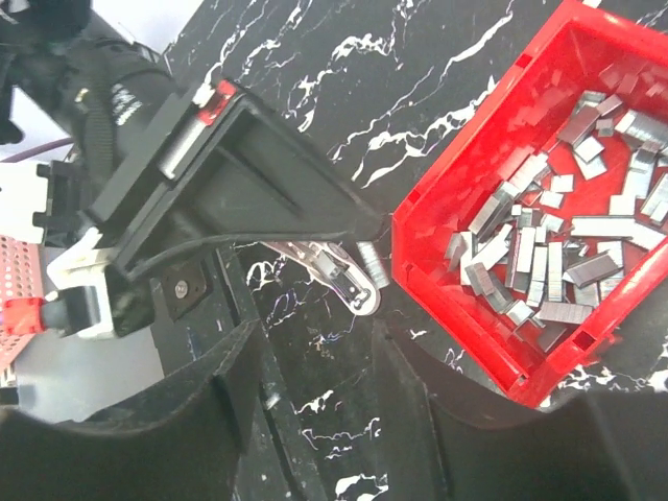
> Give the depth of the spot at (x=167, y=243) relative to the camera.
Approximately 206 millimetres
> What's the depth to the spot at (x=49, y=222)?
Approximately 392 millimetres
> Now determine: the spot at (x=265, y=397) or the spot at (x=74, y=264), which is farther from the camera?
The spot at (x=265, y=397)
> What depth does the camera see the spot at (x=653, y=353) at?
Approximately 247 millimetres
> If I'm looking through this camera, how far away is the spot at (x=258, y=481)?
Approximately 398 millimetres
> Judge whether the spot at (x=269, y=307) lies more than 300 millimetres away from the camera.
Yes
